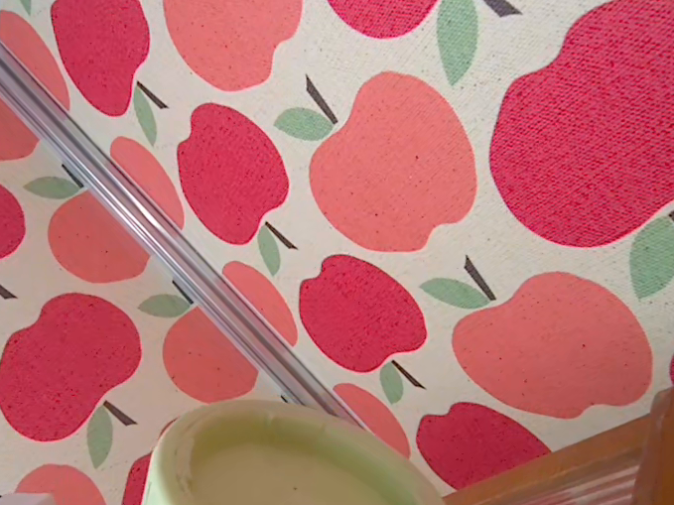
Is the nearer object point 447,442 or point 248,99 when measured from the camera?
point 248,99

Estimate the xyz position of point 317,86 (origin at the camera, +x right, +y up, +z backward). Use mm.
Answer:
(-22, 131, -608)

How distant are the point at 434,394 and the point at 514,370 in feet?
0.376

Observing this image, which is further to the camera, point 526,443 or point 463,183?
point 526,443

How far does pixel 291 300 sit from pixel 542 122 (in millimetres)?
376

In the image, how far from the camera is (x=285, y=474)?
16.8 centimetres

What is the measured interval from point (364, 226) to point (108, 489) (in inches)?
16.04

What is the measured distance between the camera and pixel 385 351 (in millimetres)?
753

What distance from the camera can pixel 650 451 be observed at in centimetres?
32.5

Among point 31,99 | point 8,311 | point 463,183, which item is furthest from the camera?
point 31,99

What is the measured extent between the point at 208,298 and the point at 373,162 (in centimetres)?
33.7

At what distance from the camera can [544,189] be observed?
53.8cm

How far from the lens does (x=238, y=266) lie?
829mm

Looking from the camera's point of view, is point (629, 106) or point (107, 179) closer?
point (629, 106)

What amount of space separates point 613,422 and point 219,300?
0.469 m

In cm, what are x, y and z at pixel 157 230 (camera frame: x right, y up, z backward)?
(-23.8, 2.6, -85.9)

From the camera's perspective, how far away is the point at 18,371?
0.726m

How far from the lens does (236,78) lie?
2.162ft

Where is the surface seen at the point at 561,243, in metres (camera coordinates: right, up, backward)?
(0.167, 0.002, -0.554)

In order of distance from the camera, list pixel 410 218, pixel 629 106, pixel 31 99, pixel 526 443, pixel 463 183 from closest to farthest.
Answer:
pixel 629 106
pixel 463 183
pixel 410 218
pixel 526 443
pixel 31 99

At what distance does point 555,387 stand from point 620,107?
0.257m

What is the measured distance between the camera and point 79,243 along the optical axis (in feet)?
2.714

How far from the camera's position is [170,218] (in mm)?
857
